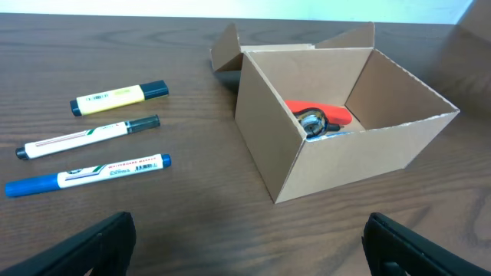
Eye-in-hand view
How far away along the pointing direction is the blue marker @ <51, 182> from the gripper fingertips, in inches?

4.4

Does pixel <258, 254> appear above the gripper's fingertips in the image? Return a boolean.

false

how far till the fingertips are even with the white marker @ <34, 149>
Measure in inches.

5.6

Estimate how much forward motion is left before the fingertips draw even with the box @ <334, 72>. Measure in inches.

10.8

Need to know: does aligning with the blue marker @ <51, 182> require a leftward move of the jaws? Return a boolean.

true

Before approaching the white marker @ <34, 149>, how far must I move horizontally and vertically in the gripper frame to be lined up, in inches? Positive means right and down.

(-8.3, 1.8)

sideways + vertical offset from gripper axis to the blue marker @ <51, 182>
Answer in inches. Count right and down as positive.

(-7.0, 2.4)

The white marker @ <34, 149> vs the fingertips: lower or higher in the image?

higher

